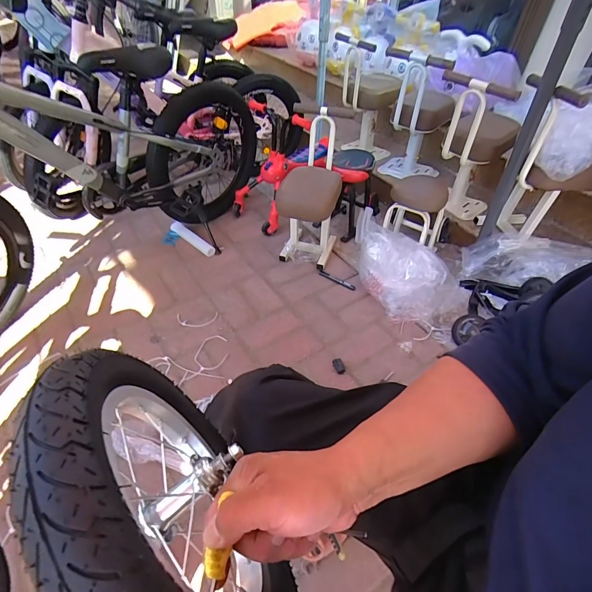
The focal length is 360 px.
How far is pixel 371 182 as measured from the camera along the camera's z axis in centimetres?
156.9

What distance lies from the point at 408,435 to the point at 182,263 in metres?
1.15

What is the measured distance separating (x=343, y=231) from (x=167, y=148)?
0.73 metres

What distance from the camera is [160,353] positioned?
1.01 m

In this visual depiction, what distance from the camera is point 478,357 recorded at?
1.128 feet

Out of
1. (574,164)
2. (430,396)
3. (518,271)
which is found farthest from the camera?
(518,271)

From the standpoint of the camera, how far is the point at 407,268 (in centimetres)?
113.8

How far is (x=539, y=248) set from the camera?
1142mm

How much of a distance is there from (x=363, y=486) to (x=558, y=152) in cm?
107.0

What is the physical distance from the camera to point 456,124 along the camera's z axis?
1.10 m

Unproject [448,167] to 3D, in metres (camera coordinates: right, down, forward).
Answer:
(0.638, -0.537, 1.501)

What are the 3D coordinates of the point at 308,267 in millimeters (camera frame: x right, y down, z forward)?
(45, -103, 1314)

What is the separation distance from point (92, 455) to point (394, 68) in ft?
6.18

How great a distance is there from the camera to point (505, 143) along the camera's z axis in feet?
3.73

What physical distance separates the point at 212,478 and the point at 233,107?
1294 millimetres

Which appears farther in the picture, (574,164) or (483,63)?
(483,63)

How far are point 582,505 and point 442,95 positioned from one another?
148.3 centimetres

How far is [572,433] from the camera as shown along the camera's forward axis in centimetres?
23.6

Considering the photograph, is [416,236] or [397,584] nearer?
[397,584]

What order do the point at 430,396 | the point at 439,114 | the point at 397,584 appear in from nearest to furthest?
the point at 430,396
the point at 397,584
the point at 439,114

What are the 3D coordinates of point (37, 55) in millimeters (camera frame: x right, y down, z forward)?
(-937, -870, 1298)

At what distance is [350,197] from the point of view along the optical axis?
1.49m

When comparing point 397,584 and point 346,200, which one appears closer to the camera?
point 397,584
